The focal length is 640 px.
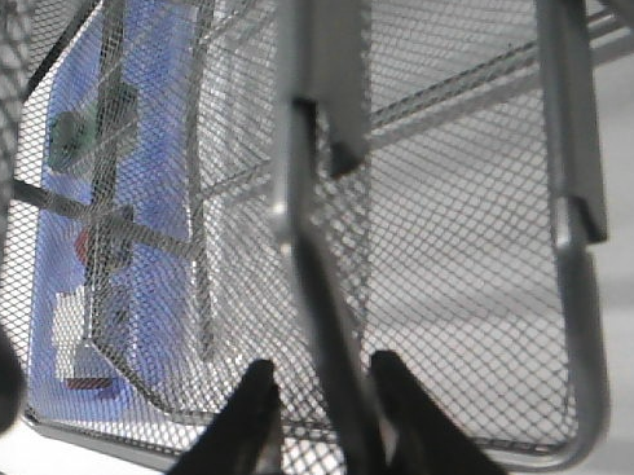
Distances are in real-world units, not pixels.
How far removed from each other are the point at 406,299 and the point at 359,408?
6.60 inches

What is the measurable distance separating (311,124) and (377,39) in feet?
0.675

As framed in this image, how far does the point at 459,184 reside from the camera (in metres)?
0.228

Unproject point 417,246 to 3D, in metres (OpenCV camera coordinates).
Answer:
(0.038, 0.003, 0.244)

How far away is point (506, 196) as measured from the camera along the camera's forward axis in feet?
0.676

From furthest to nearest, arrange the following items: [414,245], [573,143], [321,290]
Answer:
[414,245], [573,143], [321,290]

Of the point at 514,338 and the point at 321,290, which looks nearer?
the point at 321,290

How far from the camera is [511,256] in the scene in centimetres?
20.8

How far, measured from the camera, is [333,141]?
0.079 m

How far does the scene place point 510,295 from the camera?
0.212 metres

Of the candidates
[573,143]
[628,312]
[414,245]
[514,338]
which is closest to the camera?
[573,143]

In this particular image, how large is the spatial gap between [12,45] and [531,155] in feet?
0.538

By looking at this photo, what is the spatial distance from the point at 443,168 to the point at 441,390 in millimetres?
80

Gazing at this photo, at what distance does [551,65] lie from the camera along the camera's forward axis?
12.3cm

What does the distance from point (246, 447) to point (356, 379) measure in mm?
17

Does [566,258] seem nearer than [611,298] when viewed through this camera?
Yes

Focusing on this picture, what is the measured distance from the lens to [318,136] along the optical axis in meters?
0.078

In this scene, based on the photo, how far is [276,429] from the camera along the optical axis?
0.316 ft

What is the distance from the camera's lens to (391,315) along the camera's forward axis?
0.836 feet

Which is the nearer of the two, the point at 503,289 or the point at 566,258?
the point at 566,258

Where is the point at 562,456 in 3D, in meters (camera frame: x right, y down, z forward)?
(0.054, 0.048, 0.142)

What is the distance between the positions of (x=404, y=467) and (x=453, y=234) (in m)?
0.155

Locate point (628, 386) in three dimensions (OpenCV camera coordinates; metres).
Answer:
(0.087, 0.041, 0.179)
